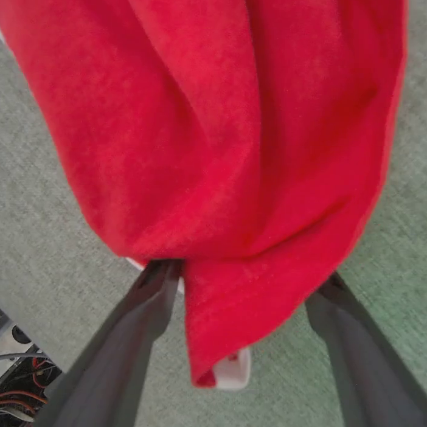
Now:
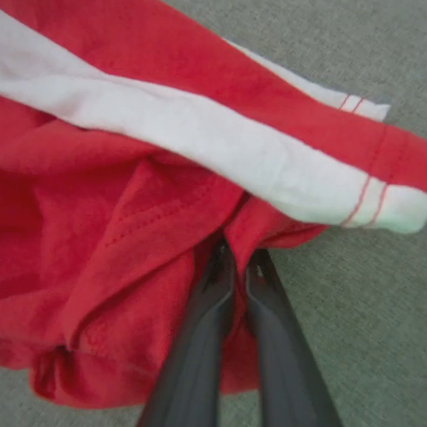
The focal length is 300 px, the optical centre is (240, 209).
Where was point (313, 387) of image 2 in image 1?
on the gripper
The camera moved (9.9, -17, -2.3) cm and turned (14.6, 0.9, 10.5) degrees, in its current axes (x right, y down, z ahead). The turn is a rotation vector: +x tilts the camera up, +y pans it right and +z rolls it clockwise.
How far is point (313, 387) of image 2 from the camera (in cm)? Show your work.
Same point in image 1: it moves with the camera, so can't triangulate
Estimated depth ≈ 5.6 cm
